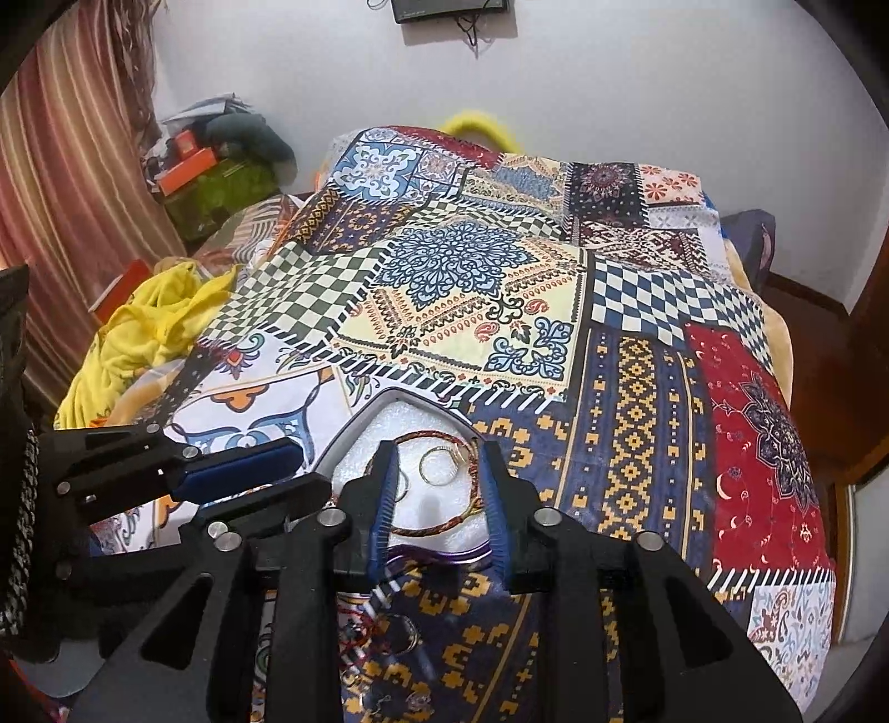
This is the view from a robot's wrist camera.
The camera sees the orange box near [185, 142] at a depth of ninety-two centimetres.
